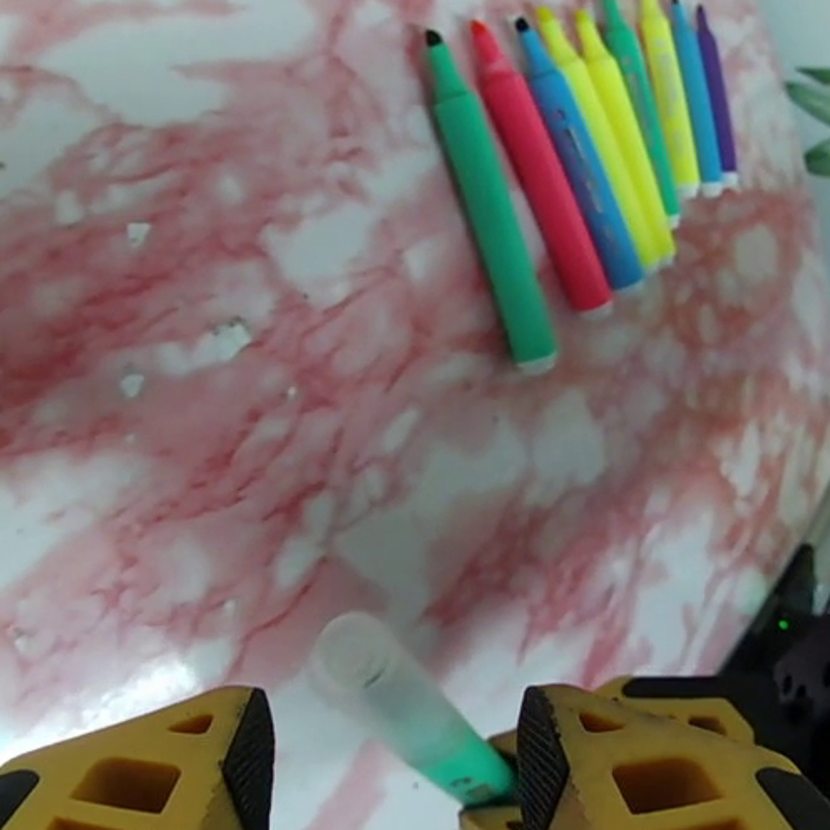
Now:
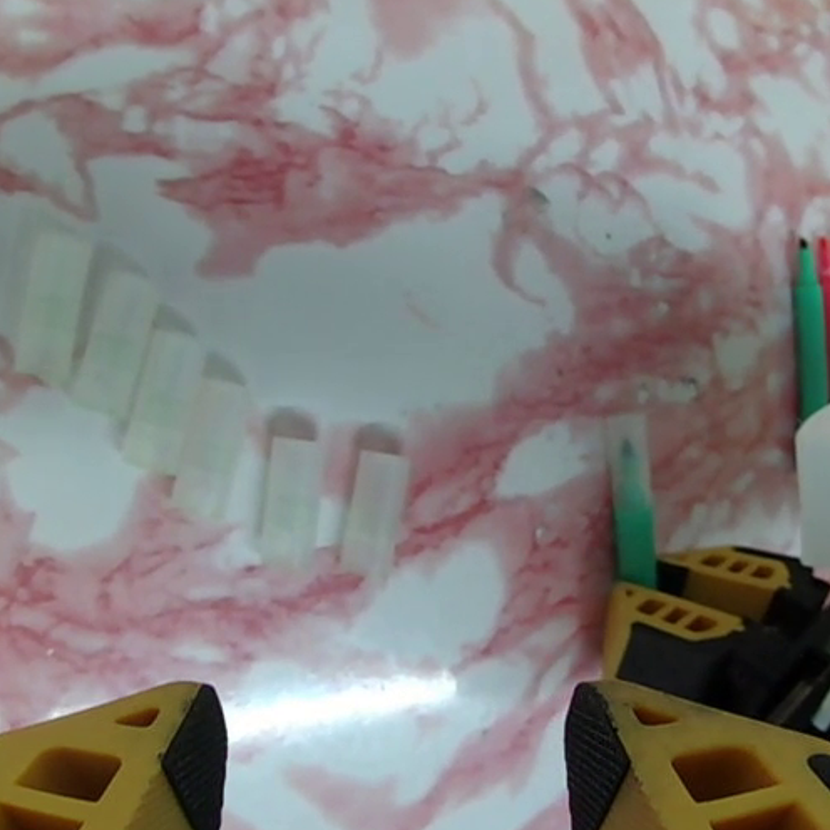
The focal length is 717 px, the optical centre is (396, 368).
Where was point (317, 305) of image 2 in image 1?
out of view
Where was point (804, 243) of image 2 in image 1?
[436, 38]
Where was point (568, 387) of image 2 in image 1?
out of view
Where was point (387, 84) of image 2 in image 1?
out of view
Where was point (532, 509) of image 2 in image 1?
out of view
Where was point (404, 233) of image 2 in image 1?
out of view
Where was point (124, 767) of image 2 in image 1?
on the gripper
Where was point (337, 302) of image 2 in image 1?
out of view
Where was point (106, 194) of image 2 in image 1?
out of view
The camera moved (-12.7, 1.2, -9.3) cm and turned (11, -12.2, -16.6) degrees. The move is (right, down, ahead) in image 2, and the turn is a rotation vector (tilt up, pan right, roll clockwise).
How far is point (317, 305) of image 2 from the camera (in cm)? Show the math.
In image 1: out of view, so can't triangulate
Estimated depth: about 20.4 cm
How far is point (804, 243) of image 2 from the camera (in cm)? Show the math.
In image 1: (436, 38)
Lens distortion: too large to triangulate
Estimated depth: about 32.2 cm
